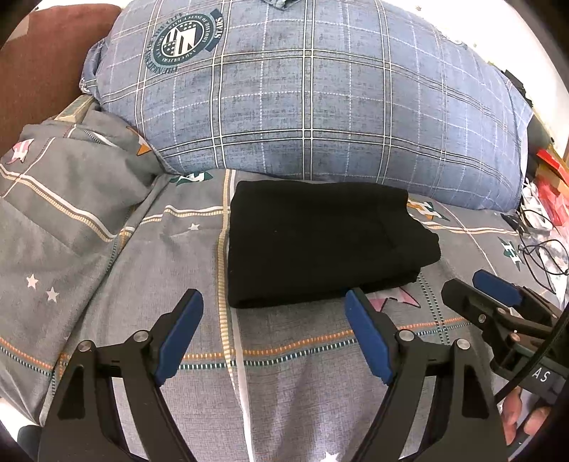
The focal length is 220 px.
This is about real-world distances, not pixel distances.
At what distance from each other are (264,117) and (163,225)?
23.7cm

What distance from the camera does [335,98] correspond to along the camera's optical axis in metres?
0.319

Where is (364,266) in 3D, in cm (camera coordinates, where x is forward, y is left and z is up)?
(17.5, -7.7, -2.9)

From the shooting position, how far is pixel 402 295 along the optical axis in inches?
8.12

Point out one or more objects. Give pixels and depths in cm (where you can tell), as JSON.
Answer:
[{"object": "black pants", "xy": [320, 242], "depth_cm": 19.8}, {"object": "blue plaid pillow", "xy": [320, 92], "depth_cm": 31.5}, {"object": "rumpled grey quilt", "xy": [64, 198]}, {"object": "grey patterned bedsheet", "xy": [284, 372], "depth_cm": 14.8}, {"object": "red-brown headboard", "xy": [38, 64]}]

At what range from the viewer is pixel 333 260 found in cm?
18.3

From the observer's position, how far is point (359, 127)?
0.340m

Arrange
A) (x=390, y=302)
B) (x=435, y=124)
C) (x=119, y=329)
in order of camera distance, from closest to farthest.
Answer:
(x=119, y=329) → (x=390, y=302) → (x=435, y=124)

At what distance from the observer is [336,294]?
20.1 cm

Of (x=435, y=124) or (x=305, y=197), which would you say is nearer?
(x=305, y=197)

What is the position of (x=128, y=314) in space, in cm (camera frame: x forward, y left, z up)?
(17.5, 14.8, -8.4)

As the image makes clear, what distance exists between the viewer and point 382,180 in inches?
15.78

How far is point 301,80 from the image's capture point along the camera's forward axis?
1.004ft

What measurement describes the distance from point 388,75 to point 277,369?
1.577 ft

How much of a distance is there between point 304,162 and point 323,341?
0.305 meters

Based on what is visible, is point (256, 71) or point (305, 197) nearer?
point (305, 197)

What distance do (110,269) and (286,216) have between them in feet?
0.726

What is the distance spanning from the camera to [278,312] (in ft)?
0.621
